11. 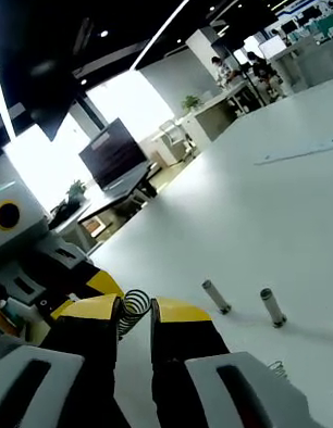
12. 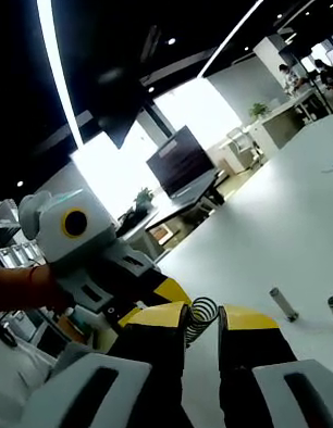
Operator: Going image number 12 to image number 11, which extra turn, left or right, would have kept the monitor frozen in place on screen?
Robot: Left
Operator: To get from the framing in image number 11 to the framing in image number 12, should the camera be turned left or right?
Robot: Left
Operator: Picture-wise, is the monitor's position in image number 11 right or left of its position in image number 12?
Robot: Left
